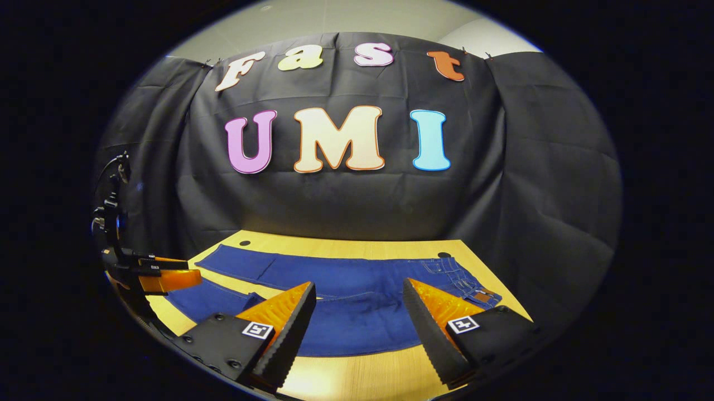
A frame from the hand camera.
The camera sees the spot at pixel column 279, row 109 at a depth of 60.6cm.
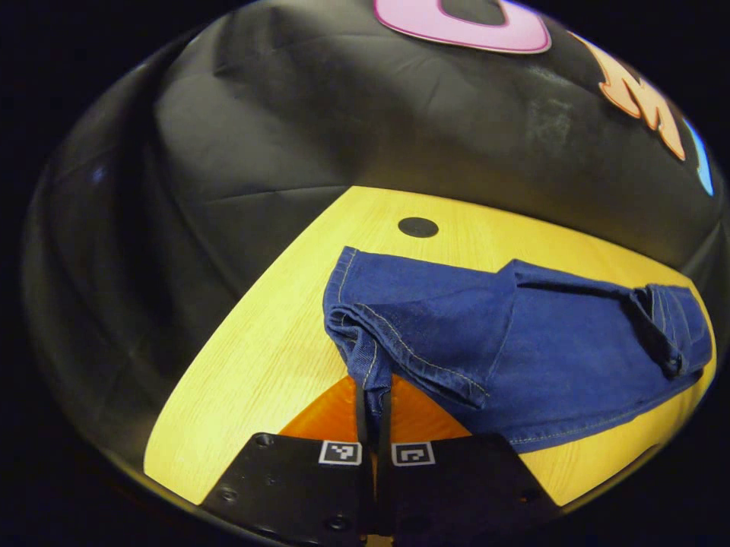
The camera sees the spot at pixel column 433, row 292 at a depth of 21.2cm.
